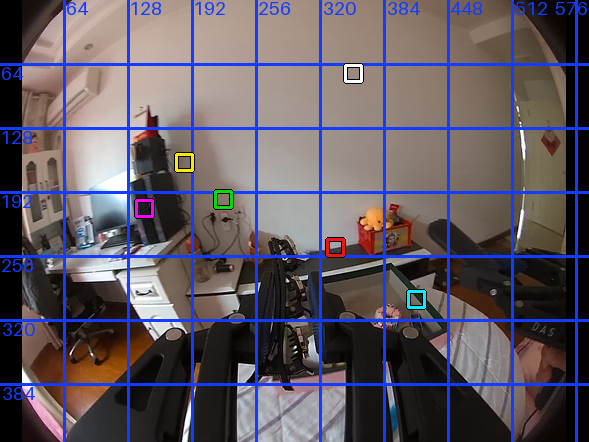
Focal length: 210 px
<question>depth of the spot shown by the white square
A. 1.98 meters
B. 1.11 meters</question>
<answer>B</answer>
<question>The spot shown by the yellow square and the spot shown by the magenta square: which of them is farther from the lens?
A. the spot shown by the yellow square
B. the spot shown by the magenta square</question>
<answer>A</answer>
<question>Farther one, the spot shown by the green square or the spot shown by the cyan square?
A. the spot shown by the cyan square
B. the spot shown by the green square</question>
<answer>B</answer>
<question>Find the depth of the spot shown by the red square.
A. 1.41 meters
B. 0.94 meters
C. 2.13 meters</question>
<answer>A</answer>
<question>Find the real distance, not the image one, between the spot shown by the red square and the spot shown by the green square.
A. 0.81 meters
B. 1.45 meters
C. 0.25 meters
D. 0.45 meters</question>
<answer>A</answer>
